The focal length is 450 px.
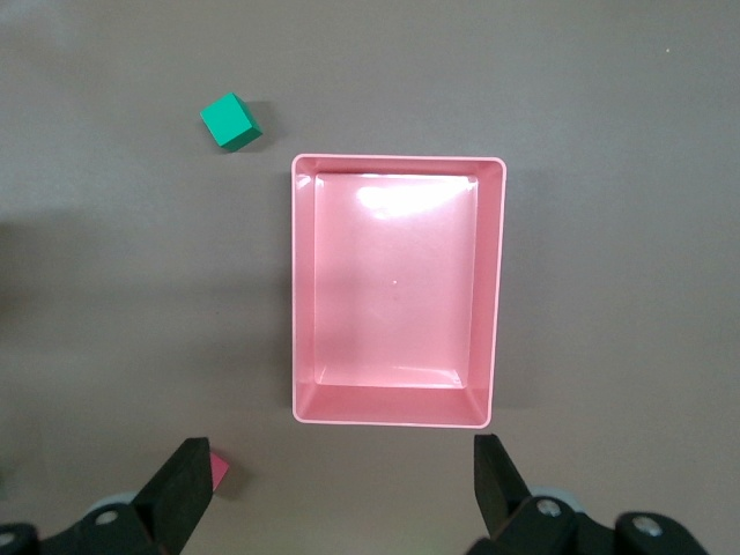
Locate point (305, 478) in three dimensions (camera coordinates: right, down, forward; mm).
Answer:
(-100, 299, 671)

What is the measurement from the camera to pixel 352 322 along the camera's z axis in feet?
2.073

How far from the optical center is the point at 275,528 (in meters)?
0.686

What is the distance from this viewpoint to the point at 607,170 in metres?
0.586

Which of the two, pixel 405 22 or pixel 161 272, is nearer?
pixel 405 22

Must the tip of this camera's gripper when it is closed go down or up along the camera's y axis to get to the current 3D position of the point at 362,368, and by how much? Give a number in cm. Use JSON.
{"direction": "down", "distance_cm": 6.8}

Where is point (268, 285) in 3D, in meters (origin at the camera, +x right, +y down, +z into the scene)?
(-0.145, 0.008, 0.626)

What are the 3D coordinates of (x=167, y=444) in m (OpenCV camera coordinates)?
(-0.310, 0.249, 0.670)

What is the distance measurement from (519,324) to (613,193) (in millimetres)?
213

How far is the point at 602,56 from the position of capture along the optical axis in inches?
22.21

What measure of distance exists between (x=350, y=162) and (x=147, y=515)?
46.9cm

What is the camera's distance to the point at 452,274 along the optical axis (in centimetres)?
61.5

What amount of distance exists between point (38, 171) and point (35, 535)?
2.198 ft

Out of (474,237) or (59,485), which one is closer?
(474,237)

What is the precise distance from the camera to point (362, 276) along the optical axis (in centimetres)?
62.1

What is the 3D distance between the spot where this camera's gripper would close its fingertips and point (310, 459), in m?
0.550

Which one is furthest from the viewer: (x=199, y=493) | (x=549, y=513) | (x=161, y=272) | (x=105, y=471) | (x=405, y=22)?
(x=105, y=471)

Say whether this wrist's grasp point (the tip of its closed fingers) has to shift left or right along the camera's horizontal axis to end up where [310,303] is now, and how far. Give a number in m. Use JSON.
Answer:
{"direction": "left", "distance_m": 0.073}

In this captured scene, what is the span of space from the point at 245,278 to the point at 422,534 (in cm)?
47.0

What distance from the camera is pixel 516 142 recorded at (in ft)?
1.916

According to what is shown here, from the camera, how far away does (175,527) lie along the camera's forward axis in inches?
4.81

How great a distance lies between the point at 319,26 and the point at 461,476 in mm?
657

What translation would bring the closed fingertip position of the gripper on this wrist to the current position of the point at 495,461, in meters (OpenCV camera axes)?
(0.046, -0.007, -0.036)

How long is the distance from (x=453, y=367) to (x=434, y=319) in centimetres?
7.5

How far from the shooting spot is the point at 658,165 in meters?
0.582

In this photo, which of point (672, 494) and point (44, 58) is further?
point (672, 494)

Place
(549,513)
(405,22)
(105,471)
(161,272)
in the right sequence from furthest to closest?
(105,471) → (161,272) → (405,22) → (549,513)
